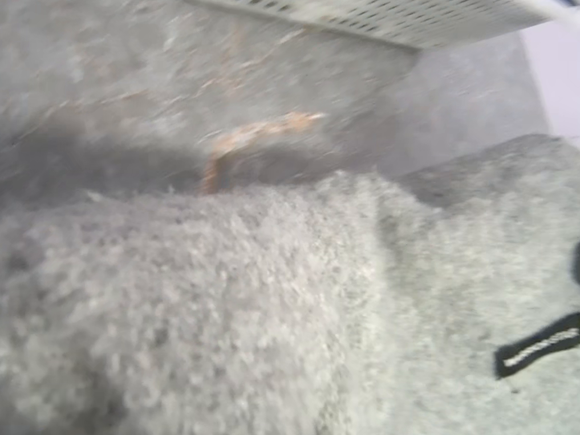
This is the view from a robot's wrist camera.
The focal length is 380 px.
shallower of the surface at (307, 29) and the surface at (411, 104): The surface at (307, 29).
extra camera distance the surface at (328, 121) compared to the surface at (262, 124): 4 centimetres.
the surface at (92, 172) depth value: 14 centimetres.
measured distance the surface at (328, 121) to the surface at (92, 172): 16 centimetres.
